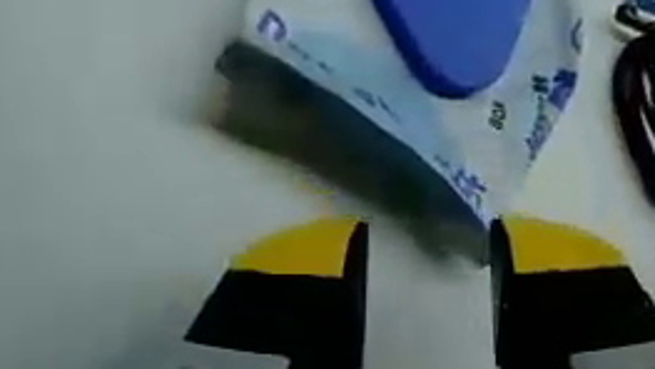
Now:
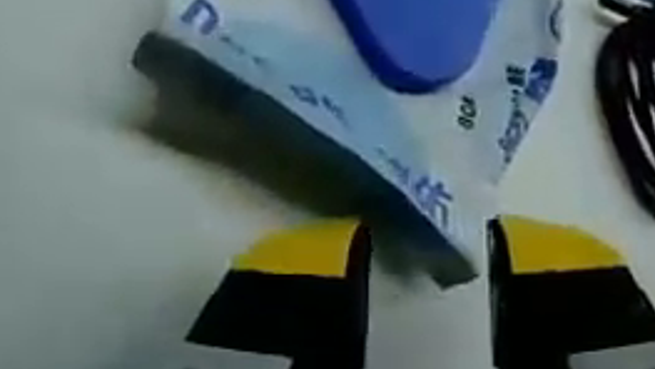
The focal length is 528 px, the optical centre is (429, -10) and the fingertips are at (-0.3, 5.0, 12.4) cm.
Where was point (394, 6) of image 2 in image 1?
[435, 20]
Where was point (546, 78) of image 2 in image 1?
[567, 87]
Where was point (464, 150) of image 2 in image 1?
[495, 148]
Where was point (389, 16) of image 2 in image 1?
[431, 29]
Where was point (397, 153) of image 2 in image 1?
[439, 150]
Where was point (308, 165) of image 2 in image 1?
[372, 159]
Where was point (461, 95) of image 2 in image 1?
[493, 101]
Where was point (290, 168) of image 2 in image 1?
[356, 162]
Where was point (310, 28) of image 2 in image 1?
[362, 38]
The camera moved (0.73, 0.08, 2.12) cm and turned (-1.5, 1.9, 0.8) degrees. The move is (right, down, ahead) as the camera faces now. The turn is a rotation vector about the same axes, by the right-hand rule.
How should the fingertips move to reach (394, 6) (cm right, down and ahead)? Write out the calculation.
In image 1: (435, 20)
Lens distortion: small
With the camera's turn undone = (435, 20) rotated by (1.5, -1.9, -0.8) degrees = (418, 6)
Disparity in x = 418 − 394 = 24 px
Pixels from centre = 418 − 429 = -11 px
Depth = (focal length × move right − pixels from centre × move ahead) / disparity = (528 × 0.73 − (-11) × 2.12) / 24 = (385.44 − (-23.32)) / 24 = 408.76 / 24 = 17.0 cm
Right of the camera = (x − centre x) × depth / focal length = (394 − 429) × 17.0 / 528 = -1.1 cm
Down from the camera = (y − centre y) × depth / focal length = (6 − (-10)) × 17.0 / 528 = 0.5 cm
From the fingertips = (right, down, depth) − fingertips = (-1.1, 0.5, 17.0) − (-0.3, 5.0, 12.4) = (-0.8, -4.5, 4.6) cm
Between the fingers? no
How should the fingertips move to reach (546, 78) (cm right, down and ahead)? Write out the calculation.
In image 1: (567, 87)
Lens distortion: small
With the camera's turn undone = (567, 87) rotated by (1.5, -1.9, -0.8) degrees = (549, 70)
Disparity in y = 70 − 78 = -8 px, too small to triangulate
Depth by eye ≈ 20.2 cm
Right of the camera ≈ 4.6 cm
Down from the camera ≈ 3.5 cm
From the fingertips = (right, down, depth) − fingertips = (4.6, 3.5, 20.2) − (-0.3, 5.0, 12.4) = (4.9, -1.5, 7.8) cm
Between the fingers? no
